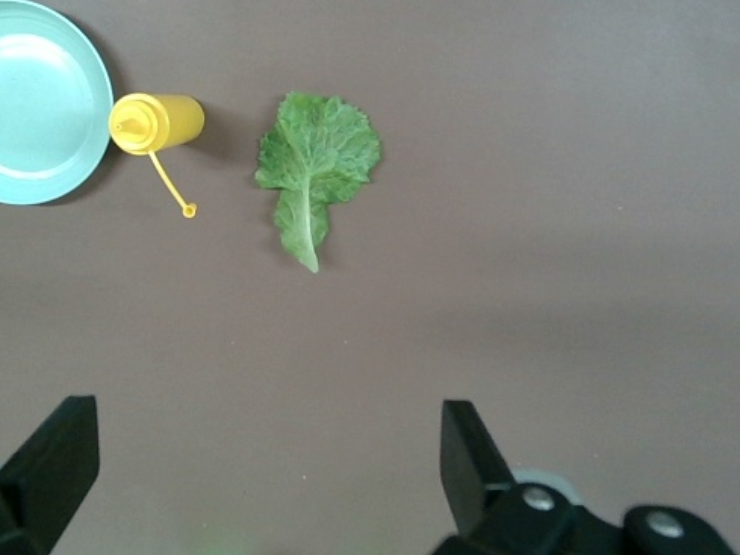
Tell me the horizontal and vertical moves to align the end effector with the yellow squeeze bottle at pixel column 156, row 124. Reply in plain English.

10.5 cm left and 8.4 cm up.

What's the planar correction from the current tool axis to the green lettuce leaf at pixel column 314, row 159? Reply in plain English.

Translate 1.4 cm right and 5.2 cm up.

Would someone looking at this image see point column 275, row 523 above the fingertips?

No.

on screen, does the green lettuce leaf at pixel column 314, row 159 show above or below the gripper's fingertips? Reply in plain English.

In the frame, the green lettuce leaf at pixel column 314, row 159 is above the gripper's fingertips.

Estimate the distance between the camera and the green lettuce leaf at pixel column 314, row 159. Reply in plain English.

57.4 cm from the camera.

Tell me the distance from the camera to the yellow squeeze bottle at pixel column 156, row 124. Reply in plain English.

I'd estimate 44.2 cm.

